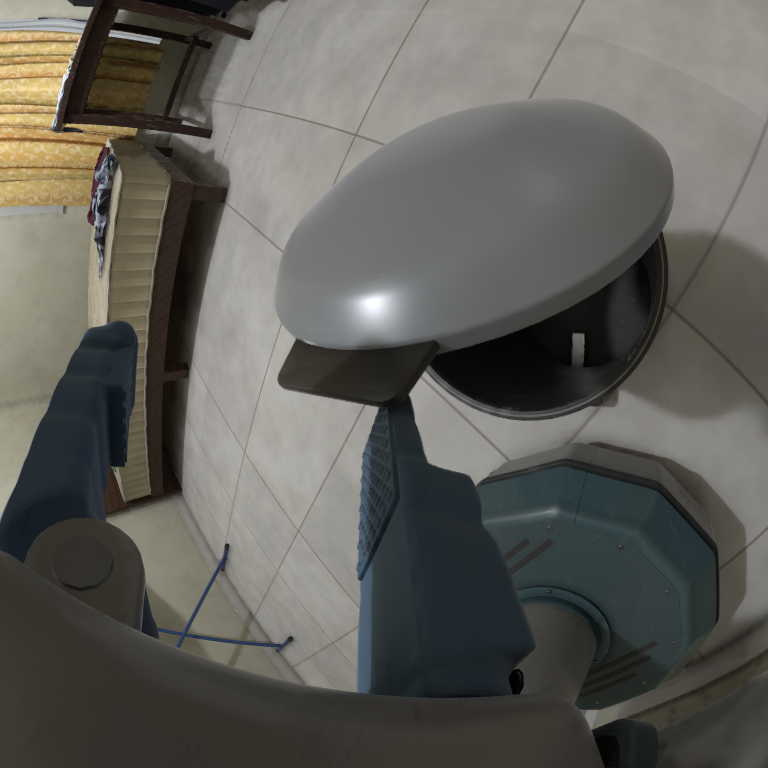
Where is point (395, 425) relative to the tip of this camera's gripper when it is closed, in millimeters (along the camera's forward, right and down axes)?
(-36, 8, -3)

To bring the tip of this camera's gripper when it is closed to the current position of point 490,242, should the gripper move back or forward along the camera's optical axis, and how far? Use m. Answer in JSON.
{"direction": "back", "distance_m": 0.036}

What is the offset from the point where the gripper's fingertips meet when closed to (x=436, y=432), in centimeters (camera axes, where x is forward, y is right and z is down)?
(61.8, 11.6, 8.8)

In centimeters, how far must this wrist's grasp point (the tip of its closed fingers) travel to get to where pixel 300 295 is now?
6.7

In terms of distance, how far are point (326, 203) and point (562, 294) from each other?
0.145 metres

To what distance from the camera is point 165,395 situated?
211.3cm

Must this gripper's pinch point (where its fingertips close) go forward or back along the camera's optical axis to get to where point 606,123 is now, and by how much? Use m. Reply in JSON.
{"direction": "back", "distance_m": 0.029}

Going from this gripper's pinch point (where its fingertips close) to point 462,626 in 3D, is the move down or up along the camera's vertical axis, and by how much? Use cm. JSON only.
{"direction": "down", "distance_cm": 2.0}

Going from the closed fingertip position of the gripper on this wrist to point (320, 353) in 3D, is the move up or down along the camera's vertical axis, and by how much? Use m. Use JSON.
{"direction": "up", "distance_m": 0.028}

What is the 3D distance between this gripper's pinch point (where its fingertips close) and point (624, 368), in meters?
0.194

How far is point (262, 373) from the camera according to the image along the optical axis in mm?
1189

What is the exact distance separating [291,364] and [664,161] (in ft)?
0.633

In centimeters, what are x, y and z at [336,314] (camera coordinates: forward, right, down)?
(14.1, -1.9, -2.7)

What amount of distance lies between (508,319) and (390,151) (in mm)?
137

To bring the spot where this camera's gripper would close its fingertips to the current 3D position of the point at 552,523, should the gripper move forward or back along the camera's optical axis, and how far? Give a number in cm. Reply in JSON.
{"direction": "forward", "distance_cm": 27.2}

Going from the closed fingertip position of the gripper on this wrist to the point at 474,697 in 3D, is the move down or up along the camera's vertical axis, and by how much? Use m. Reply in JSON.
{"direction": "down", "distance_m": 0.023}

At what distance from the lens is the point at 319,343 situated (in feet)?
0.497

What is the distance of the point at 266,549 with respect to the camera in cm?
144.5

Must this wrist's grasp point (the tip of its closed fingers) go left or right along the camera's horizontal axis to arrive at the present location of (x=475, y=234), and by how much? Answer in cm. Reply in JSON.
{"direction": "right", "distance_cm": 3.5}

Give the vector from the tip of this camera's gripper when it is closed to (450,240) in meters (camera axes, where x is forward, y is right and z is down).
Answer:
(-0.029, 0.027, -0.063)
